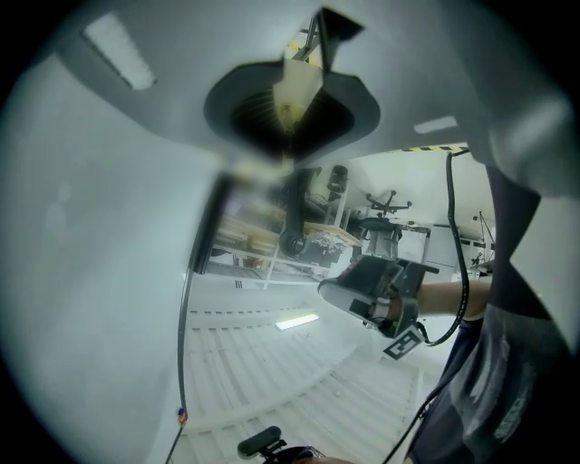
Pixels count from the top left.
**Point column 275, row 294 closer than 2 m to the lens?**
Nope

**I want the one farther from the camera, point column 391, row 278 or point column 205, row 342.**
Point column 205, row 342

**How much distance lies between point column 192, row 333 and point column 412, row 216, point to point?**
About 3.91 m

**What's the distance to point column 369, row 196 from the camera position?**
About 1.76 m

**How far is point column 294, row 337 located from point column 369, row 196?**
About 3.12 m

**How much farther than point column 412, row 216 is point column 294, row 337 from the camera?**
About 0.85 m

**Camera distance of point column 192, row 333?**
About 1.57 m

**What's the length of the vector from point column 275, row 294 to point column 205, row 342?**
About 2.10 m

